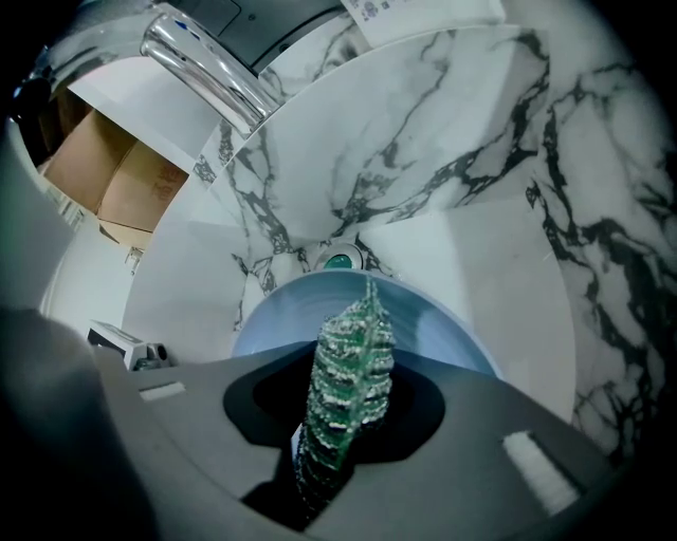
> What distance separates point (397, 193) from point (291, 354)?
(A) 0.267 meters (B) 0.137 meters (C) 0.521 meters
B
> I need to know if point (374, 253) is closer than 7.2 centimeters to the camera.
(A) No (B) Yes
A
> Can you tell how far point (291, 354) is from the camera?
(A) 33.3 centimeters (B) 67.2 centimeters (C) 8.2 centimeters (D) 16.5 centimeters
C
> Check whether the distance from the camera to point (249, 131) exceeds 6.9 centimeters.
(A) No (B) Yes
B
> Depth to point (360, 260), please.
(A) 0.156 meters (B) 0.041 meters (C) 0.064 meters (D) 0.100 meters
A
